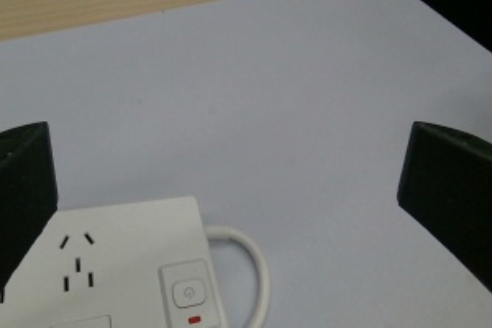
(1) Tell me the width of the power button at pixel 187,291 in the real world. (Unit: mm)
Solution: 16 millimeters
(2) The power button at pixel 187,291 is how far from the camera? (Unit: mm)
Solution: 197 millimeters
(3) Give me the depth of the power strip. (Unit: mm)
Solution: 198 millimeters
